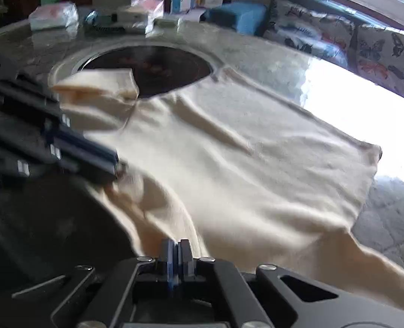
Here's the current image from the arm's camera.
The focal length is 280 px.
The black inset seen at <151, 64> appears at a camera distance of 18.6 inches.
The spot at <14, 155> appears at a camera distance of 5.4 inches.
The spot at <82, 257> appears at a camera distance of 7.7 inches.
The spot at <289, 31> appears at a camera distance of 64.8 inches.
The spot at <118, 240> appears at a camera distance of 8.2 inches.
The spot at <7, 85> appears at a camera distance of 6.6 inches.
